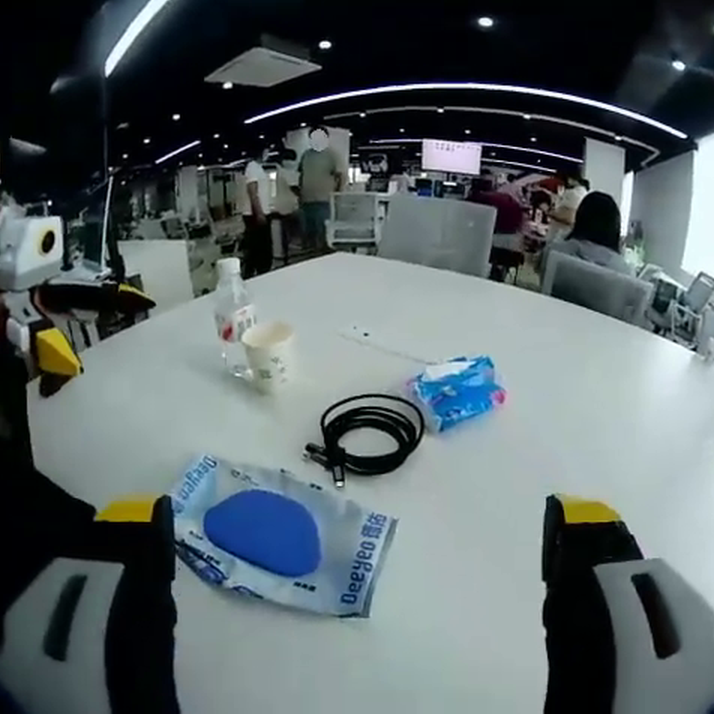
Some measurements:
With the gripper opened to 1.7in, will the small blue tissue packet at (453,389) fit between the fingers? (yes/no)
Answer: no
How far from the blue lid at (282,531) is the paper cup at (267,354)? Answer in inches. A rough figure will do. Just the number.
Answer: 9
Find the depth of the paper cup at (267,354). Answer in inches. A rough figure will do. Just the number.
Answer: 16
